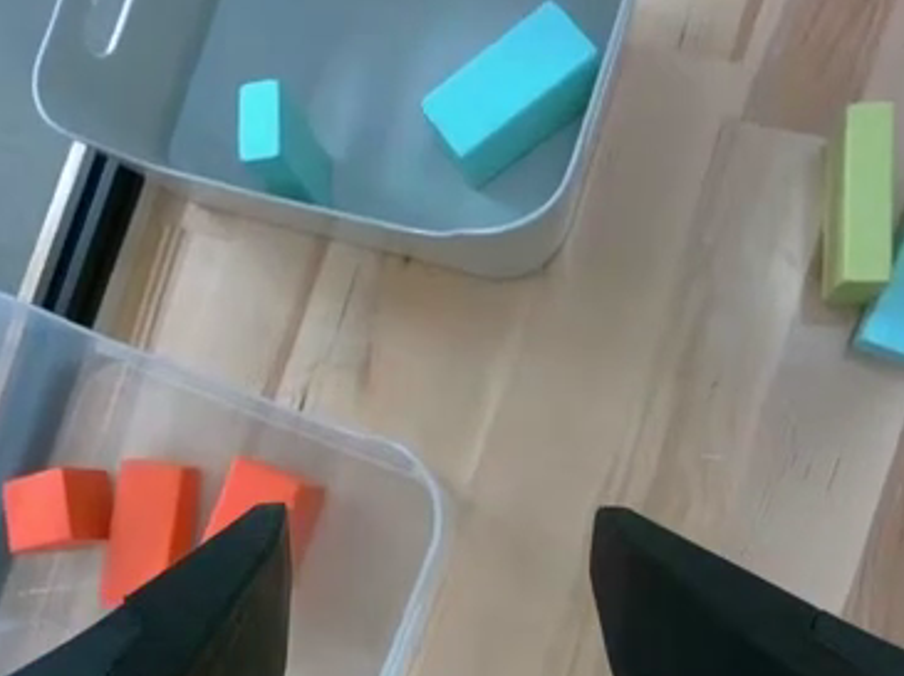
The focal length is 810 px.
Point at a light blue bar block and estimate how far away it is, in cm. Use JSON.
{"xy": [281, 152], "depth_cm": 28.3}
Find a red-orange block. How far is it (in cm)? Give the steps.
Location: (55, 498)
Endpoints: (54, 468), (62, 545)
Size in the image = sqrt((62 - 54)^2 + (545 - 468)^2) = 77 px
True size ≈ 3.0 cm
Distance from the camera = focal length * true size / size in the image = 810 * 3.0 / 77 = 31.6 cm
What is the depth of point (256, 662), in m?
0.087
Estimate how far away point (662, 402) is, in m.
0.294
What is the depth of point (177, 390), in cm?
34.5
